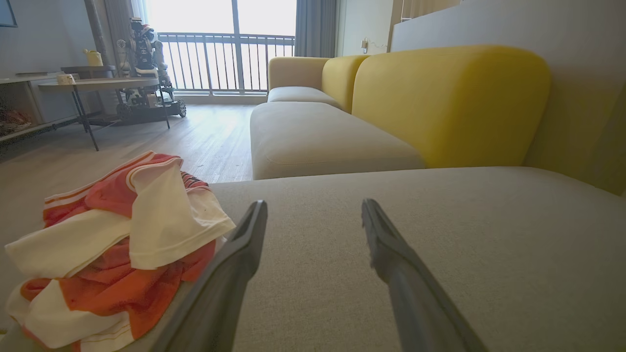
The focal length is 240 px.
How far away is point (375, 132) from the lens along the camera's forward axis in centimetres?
95.7

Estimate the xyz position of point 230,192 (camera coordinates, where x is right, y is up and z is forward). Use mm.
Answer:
(-154, -11, 446)

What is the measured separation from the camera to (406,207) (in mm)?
398

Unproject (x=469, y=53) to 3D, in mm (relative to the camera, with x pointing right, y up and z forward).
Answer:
(477, 408, 709)

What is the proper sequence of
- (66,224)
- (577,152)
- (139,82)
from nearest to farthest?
(66,224)
(577,152)
(139,82)

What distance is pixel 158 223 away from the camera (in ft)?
0.782

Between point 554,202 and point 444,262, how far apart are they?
331 mm

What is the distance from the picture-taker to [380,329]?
22.2 centimetres

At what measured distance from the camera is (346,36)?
9.426 ft

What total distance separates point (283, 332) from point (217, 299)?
0.185 m

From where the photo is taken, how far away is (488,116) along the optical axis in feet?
2.347

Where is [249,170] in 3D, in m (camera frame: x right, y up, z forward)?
(-0.388, 0.097, 1.466)

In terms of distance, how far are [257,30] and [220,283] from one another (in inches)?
167.04

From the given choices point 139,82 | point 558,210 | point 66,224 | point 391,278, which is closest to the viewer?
point 391,278

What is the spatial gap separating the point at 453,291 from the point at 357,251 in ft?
0.371

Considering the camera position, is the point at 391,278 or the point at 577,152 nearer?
the point at 391,278

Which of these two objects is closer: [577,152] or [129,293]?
[129,293]

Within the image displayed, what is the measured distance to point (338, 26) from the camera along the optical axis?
3216 millimetres

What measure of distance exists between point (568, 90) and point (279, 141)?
34.92 inches

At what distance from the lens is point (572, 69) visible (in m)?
0.641

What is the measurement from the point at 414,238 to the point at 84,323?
362mm

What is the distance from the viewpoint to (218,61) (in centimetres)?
360.6

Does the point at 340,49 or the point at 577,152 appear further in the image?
the point at 340,49
